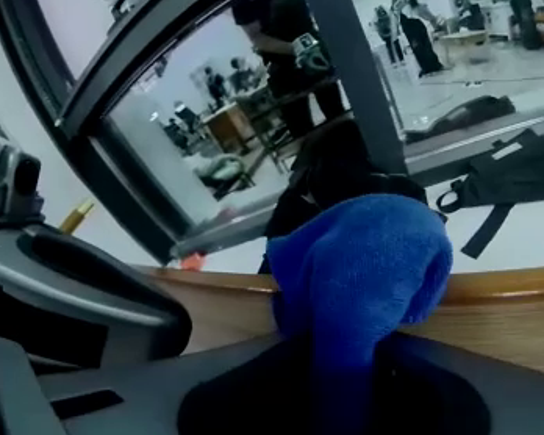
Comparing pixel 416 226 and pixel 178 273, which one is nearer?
pixel 416 226

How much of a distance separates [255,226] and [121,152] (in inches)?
25.17

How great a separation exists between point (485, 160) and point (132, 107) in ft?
4.312

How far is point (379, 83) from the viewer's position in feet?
1.236

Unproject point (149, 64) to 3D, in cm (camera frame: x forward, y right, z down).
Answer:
(60.8, -37.3, -42.4)

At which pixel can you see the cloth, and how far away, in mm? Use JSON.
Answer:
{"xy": [350, 268], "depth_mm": 80}

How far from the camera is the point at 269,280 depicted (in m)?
0.154

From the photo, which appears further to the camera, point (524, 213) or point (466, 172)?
point (466, 172)

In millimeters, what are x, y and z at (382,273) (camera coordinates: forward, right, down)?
(75, 38, 20)

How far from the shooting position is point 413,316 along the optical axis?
77mm

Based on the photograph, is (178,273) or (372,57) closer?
(178,273)

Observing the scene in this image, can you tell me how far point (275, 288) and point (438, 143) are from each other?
0.668m

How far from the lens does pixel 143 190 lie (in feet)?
3.164

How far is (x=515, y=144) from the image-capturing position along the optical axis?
1.082 feet

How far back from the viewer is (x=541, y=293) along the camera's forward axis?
5.3 centimetres

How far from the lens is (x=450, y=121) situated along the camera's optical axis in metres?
0.572

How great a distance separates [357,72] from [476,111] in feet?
1.646

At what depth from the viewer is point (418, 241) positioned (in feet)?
0.260
